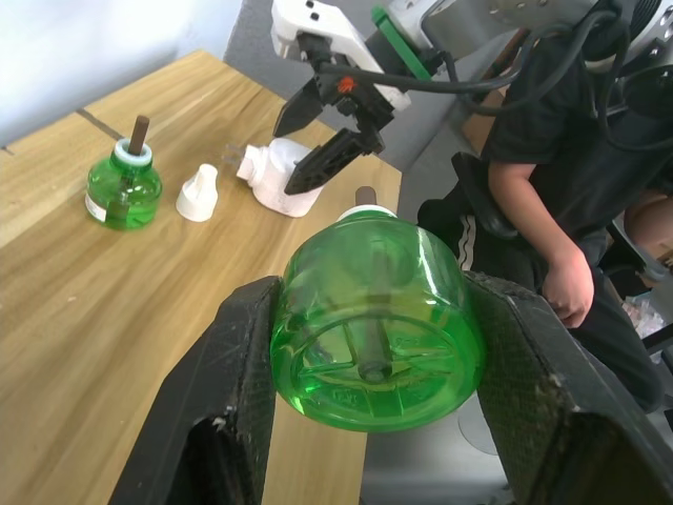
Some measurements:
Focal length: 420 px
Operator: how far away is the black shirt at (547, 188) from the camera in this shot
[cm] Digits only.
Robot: 83.1
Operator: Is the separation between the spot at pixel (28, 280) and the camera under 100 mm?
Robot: No
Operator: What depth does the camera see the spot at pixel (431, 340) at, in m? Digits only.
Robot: 0.078
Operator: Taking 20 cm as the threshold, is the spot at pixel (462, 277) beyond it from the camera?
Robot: No
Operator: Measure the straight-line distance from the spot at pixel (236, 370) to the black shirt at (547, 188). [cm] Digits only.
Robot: 90.0
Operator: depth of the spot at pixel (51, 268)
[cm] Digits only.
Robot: 23.2
